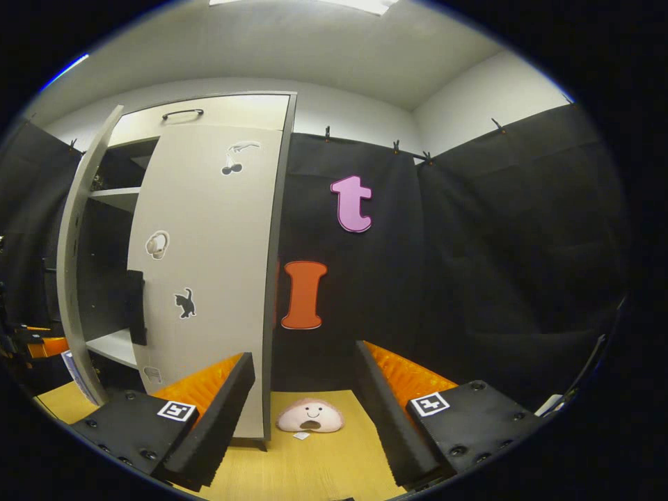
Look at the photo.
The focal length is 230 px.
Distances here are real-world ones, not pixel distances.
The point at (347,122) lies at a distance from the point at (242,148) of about 47.2 inches.
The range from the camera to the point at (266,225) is 14.2 inches.
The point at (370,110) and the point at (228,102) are 54.0 inches apart.
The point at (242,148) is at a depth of 14.0 inches.
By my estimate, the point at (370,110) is 52.8 inches from the camera.
